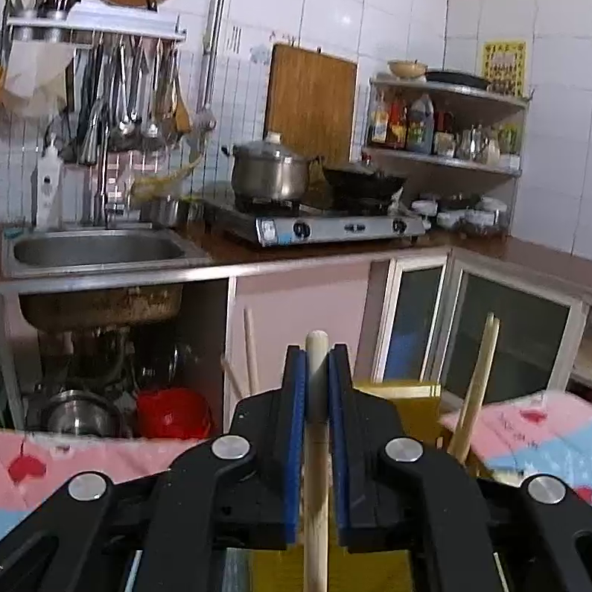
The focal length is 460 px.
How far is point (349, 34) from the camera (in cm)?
186.1
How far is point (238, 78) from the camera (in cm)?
159.2
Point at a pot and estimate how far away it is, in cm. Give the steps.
Pixel: (268, 170)
Edges: (232, 181), (311, 159)
Apparent span = √((311 - 232)² + (181 - 159)²) = 82 px
True span ≈ 24.9 cm
Depth = focal length · true span / apparent span = 460 · 24.9 / 82 = 139.7 cm
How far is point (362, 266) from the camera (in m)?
1.461
